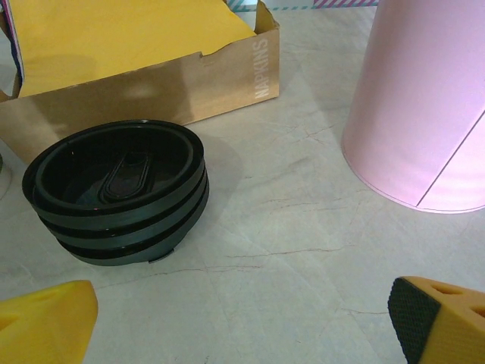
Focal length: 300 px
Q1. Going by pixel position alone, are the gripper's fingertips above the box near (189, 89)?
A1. No

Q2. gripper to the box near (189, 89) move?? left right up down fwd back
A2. Left by 3.8 cm, up by 3.9 cm, forward by 15.4 cm

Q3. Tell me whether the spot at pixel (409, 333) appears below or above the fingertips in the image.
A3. Below

